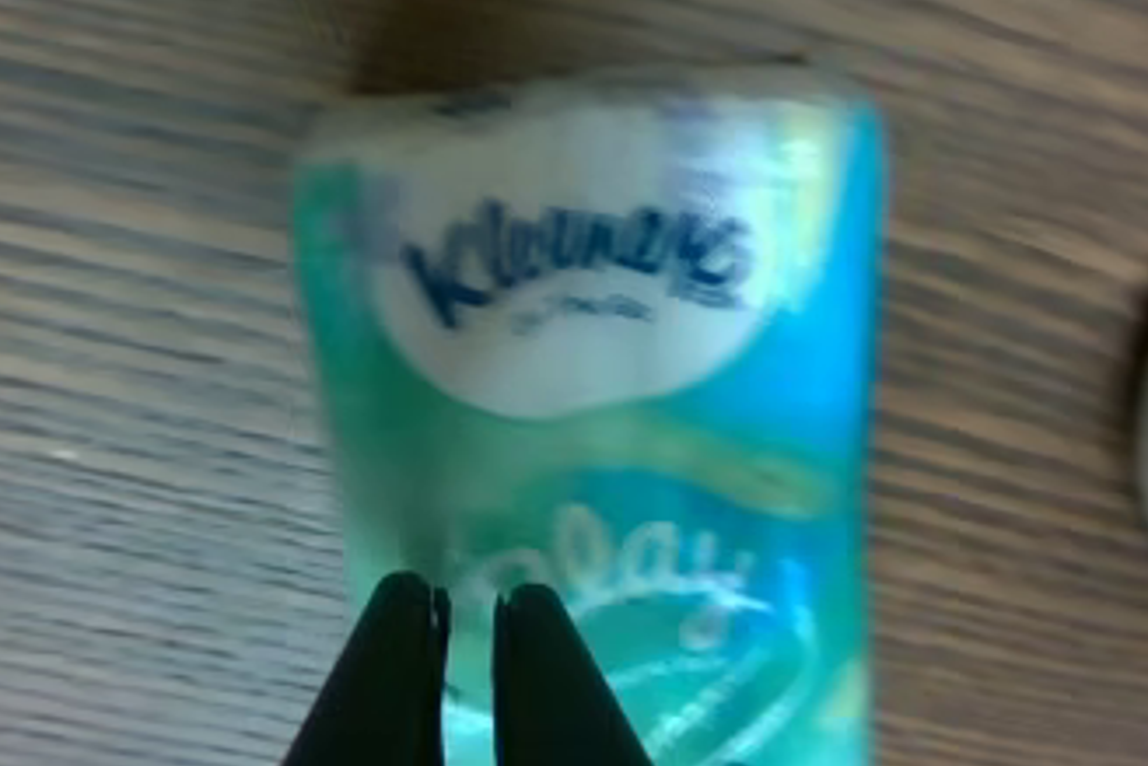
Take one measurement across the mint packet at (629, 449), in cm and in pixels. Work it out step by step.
Real size: about 4.8 cm
Edges: (341, 477), (867, 427)
Size in pixels = sqrt((867 - 341)^2 + (477 - 427)^2) = 528 px
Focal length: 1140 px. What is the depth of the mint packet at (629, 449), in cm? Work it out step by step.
Depth = focal length * real size / size in pixels = 1140 * 4.8 / 528 = 10.4 cm
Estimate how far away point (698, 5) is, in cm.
11.6
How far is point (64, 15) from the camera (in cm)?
11.4
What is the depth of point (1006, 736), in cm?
14.5
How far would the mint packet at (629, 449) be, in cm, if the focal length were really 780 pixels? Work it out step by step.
Depth = focal length * real size / size in pixels = 780 * 4.8 / 528 = 7.1 cm
